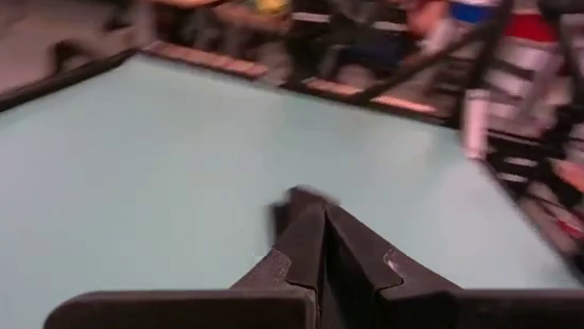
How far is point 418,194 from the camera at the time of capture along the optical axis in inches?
19.97

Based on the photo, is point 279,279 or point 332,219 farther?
point 332,219

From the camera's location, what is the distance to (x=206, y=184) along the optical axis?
41.2cm

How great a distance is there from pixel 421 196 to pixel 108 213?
1.339ft

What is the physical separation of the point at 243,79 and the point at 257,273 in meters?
0.78

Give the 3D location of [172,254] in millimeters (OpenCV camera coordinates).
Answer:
(-107, 81, 306)

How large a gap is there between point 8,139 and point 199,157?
222 millimetres

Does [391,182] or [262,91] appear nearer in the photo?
[391,182]

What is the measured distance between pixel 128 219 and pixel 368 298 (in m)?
0.32

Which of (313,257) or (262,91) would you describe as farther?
(262,91)

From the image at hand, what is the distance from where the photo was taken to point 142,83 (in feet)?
2.13

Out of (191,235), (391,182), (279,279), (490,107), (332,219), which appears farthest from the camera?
(490,107)

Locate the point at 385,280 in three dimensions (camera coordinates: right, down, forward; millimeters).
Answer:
(17, 21, 61)

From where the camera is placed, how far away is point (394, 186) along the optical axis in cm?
51.1

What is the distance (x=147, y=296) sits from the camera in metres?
0.04

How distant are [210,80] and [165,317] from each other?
763mm

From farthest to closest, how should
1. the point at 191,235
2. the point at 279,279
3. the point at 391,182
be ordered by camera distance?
1. the point at 391,182
2. the point at 191,235
3. the point at 279,279

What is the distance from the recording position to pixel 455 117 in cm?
79.1

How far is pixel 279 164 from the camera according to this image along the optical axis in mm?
494

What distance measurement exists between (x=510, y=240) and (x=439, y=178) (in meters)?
0.15

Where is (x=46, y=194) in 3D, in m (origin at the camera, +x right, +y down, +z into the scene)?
(-0.244, 0.030, 0.337)

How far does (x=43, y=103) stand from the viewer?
49.1cm

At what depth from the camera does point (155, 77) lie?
2.272 feet
